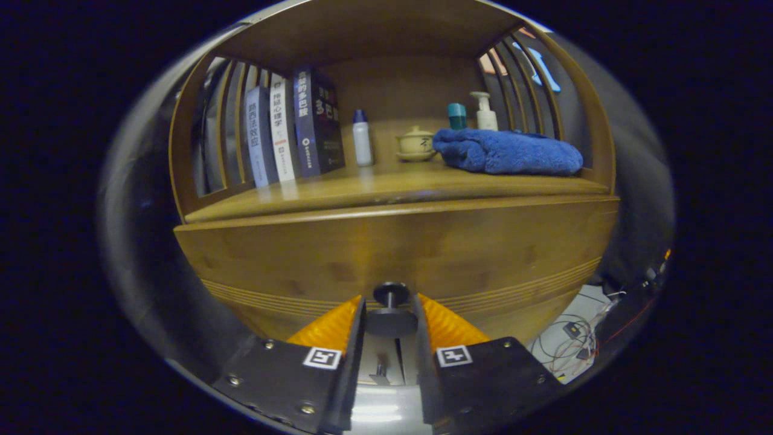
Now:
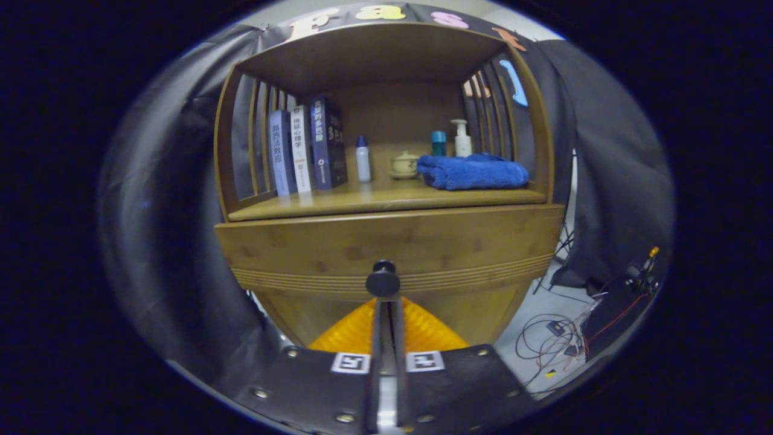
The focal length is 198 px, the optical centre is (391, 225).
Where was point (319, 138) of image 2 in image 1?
[303, 112]
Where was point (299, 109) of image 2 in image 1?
[281, 82]
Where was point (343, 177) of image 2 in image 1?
[337, 161]
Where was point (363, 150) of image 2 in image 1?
[362, 126]
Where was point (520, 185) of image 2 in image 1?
[575, 172]
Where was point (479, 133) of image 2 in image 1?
[505, 110]
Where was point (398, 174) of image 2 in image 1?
[408, 155]
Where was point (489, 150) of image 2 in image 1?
[522, 128]
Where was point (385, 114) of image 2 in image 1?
[389, 87]
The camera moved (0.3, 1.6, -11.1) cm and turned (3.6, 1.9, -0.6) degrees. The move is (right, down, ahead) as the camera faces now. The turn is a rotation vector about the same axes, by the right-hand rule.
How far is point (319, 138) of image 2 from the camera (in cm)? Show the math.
Same point in image 1: (303, 112)
Lens distortion: too large to triangulate
Depth by eye ≈ 38.6 cm
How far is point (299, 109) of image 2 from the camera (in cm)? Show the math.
Same point in image 1: (281, 82)
Lens distortion: too large to triangulate
Depth by eye ≈ 35.6 cm
